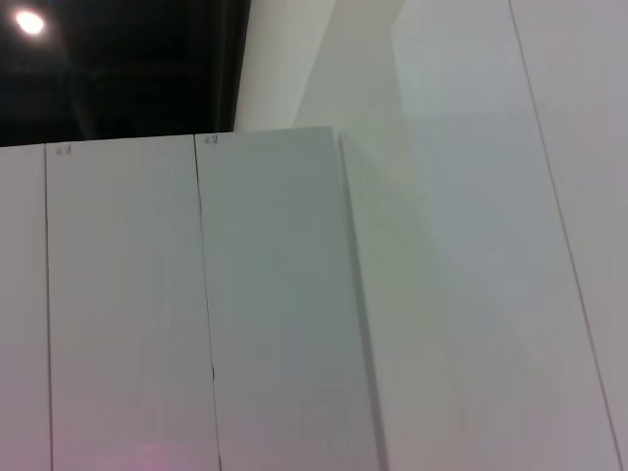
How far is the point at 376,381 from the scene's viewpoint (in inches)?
50.90

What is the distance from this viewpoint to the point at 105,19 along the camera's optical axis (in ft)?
14.552

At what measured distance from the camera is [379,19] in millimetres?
1097

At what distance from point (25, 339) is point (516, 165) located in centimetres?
108.1

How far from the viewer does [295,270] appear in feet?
4.539

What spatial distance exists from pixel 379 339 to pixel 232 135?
60.3 centimetres

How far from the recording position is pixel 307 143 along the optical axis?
4.771 feet

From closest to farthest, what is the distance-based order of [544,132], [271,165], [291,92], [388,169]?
[544,132] → [388,169] → [271,165] → [291,92]

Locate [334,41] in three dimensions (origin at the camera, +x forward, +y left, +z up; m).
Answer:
(1.383, -0.031, 0.454)

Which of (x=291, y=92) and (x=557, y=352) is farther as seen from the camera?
(x=291, y=92)

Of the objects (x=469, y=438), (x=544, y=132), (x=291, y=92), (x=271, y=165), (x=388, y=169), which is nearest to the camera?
(x=544, y=132)

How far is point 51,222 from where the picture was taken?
1346 mm

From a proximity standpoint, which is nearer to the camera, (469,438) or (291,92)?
(469,438)

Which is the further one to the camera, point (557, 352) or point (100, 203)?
point (100, 203)

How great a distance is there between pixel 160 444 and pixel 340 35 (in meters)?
0.975

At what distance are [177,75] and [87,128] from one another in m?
0.917

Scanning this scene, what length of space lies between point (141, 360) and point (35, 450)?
0.902ft

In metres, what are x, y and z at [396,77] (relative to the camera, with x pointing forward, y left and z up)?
(1.035, -0.133, 0.278)

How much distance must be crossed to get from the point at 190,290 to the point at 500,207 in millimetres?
816

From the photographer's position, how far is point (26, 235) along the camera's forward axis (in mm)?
1331

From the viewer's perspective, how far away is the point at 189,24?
455.8 centimetres

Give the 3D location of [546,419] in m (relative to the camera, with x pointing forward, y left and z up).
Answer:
(0.686, -0.258, -0.209)

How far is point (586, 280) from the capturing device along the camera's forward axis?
23.75 inches
